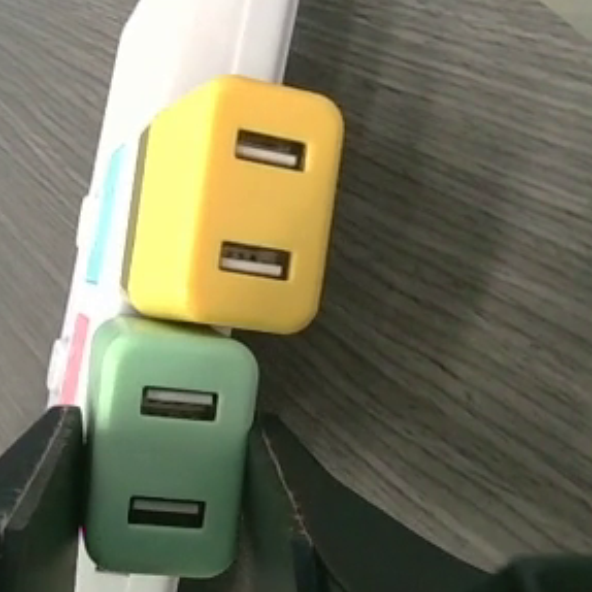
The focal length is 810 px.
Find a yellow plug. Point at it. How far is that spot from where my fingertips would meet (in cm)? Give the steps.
Where the fingertips would meet: pixel (165, 435), depth ~ 14.9 cm
Yellow plug: pixel (234, 188), depth ~ 12.7 cm
Forward = object depth - fingertip depth = 12.7 - 14.9 = -2.2 cm
Right of the fingertips ~ 1.1 cm
Down from the fingertips ~ -4.1 cm
Distance = sqrt(forward**2 + right**2 + down**2) = sqrt((-2.2)**2 + 1.1**2 + (-4.1)**2) = 4.8 cm
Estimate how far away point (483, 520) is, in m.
0.164
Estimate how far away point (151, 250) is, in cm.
14.0
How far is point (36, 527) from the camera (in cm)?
9.8
